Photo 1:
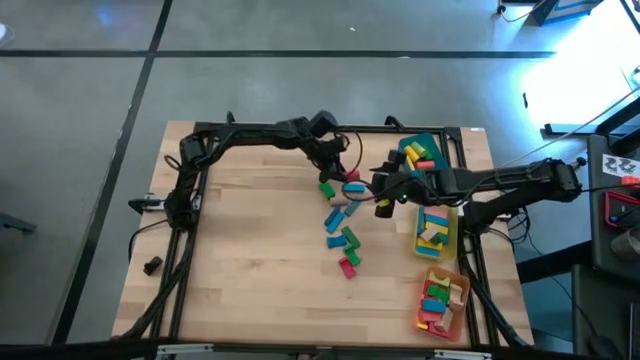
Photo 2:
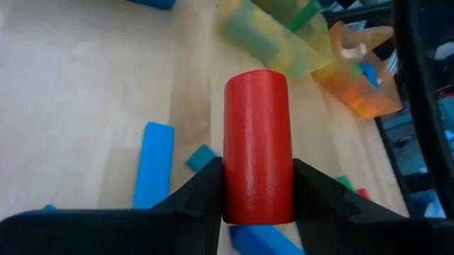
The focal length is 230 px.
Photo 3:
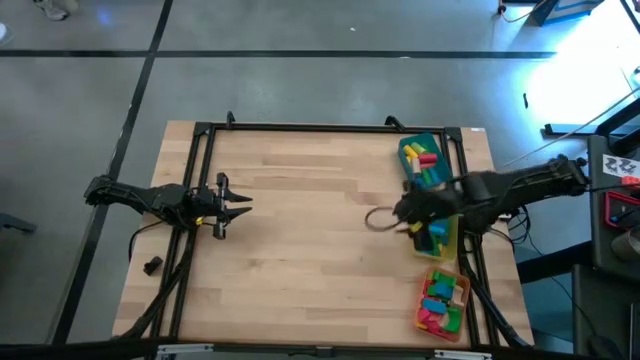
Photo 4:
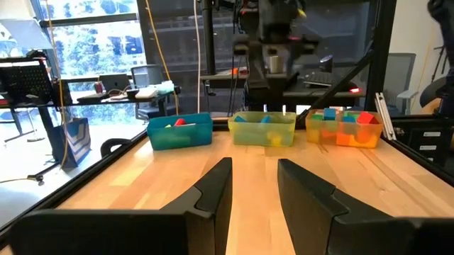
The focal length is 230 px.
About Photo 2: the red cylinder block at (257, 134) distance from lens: 8.8 centimetres.
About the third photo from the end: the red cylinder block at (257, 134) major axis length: 6.0 centimetres.
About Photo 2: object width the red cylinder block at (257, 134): 2.7 centimetres.
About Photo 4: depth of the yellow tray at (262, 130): 62.2 centimetres.
